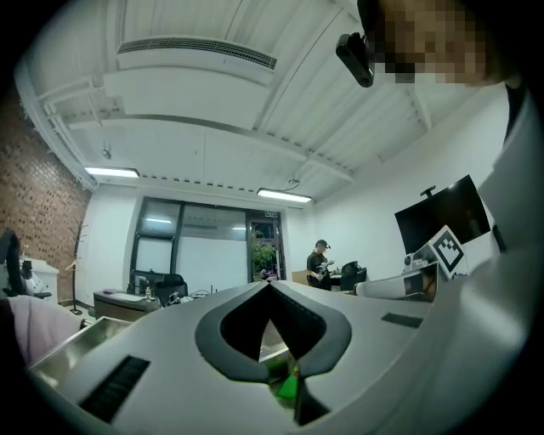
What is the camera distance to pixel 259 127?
1.58m

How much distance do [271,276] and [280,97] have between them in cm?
347.9

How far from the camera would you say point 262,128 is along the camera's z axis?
160.4cm

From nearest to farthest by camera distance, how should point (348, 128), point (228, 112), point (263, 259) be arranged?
1. point (228, 112)
2. point (348, 128)
3. point (263, 259)

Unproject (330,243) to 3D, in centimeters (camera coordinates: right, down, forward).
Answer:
(158.8, 75.0, 315.3)

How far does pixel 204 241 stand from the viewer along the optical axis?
2599 mm

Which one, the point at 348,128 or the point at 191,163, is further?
the point at 191,163

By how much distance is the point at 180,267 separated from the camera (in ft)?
7.13

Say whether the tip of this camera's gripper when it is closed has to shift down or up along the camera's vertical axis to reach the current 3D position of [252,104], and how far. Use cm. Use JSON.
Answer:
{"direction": "up", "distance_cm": 111.9}

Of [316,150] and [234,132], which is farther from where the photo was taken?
[316,150]

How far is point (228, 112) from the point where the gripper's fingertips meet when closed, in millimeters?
1487

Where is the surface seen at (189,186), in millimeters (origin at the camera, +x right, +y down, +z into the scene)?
(-1703, -610, 2446)

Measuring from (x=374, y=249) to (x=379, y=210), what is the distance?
795 mm

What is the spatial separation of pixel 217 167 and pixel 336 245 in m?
3.22

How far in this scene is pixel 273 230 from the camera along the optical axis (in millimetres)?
3510

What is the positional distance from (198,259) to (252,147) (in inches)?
94.85

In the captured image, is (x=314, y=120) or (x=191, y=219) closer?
(x=314, y=120)

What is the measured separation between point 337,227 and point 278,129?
2.62 m

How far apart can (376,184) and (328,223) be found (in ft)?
5.11

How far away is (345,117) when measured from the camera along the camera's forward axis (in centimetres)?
139.6

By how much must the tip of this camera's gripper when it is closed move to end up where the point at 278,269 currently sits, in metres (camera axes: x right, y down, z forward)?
(0.213, 1.383, 3.086)

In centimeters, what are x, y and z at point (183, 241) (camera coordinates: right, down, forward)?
(-182.8, 56.5, 237.9)

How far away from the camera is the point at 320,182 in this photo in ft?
9.92

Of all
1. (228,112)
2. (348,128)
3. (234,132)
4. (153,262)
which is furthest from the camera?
(153,262)

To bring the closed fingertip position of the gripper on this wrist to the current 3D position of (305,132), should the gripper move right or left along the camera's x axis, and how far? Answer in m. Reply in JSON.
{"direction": "right", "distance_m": 0.529}

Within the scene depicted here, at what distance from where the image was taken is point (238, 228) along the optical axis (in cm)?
309.4

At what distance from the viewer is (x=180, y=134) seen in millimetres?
1425
